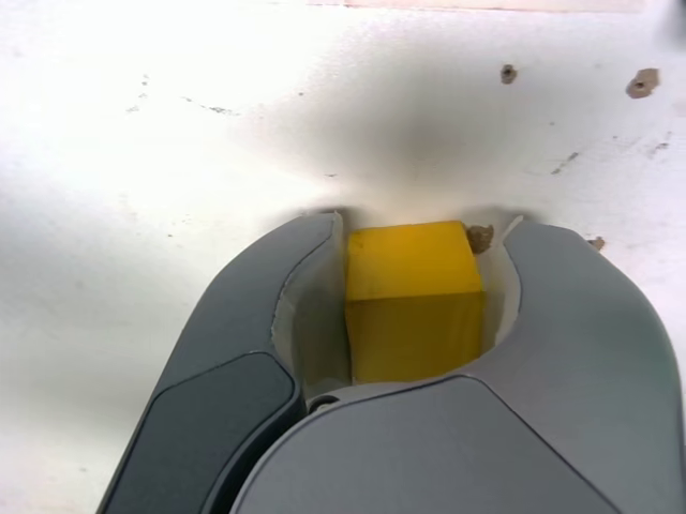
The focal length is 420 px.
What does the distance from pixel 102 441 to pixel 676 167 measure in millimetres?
300

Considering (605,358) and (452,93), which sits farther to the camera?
(452,93)

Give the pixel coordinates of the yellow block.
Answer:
[415, 299]

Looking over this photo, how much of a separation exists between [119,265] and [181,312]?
3.1cm

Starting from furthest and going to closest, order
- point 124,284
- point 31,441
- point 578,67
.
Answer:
point 31,441, point 124,284, point 578,67

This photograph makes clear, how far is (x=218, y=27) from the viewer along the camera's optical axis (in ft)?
0.387

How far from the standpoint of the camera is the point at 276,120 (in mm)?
131

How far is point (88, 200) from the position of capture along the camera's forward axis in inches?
6.01

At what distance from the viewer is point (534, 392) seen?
0.060m

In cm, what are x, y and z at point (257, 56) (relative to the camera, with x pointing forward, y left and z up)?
(12.1, 2.4, 5.9)

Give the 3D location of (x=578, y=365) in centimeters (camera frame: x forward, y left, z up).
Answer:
(6.4, -3.7, -1.7)

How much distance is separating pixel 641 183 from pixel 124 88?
6.56 inches

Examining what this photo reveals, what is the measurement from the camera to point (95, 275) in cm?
17.2

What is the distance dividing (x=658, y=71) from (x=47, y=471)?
36.5cm

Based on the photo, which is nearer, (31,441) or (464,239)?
(464,239)

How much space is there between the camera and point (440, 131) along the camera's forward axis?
0.425 feet

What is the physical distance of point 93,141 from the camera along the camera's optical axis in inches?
5.50

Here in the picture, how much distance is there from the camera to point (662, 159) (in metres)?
0.129
